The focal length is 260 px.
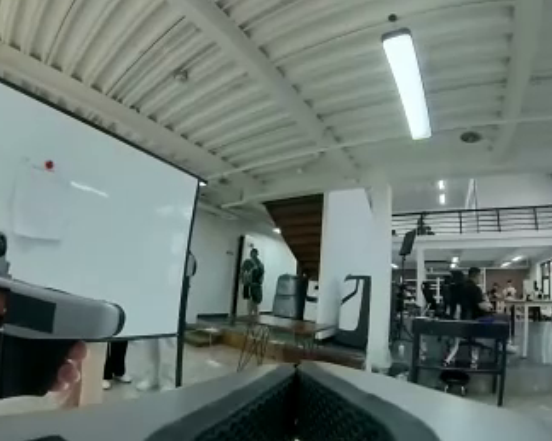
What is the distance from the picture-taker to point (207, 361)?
10.773ft

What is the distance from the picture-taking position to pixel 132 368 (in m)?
2.544

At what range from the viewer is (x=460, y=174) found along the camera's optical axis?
2.888 meters

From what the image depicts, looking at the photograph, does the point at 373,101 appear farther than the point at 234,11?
Yes

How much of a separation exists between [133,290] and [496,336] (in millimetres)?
3058

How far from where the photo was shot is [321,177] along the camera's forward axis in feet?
12.911

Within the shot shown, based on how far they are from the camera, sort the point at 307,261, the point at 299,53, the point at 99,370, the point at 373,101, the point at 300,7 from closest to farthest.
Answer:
the point at 99,370
the point at 300,7
the point at 299,53
the point at 373,101
the point at 307,261

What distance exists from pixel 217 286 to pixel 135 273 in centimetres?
464.1

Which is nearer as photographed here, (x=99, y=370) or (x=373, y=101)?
(x=99, y=370)

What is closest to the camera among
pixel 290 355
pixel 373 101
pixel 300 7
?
pixel 300 7

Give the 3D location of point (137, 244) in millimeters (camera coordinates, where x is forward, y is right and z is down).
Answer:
(1168, -669, 109)

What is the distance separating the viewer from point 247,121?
2930mm

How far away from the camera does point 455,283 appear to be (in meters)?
3.138

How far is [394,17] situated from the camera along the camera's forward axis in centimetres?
140.7

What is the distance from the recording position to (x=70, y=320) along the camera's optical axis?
0.138m

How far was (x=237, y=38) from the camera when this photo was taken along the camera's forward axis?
168.5 centimetres

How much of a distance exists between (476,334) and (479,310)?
1.125 m

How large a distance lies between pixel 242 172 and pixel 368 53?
2.841 m

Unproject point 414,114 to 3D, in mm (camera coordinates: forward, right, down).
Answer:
(1895, 1140, -897)

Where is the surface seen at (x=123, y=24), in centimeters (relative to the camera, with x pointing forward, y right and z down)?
(163.3, -122.7, -155.6)

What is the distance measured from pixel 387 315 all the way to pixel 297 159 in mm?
2486

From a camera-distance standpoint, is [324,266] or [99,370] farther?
[324,266]

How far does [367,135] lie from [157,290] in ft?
8.970
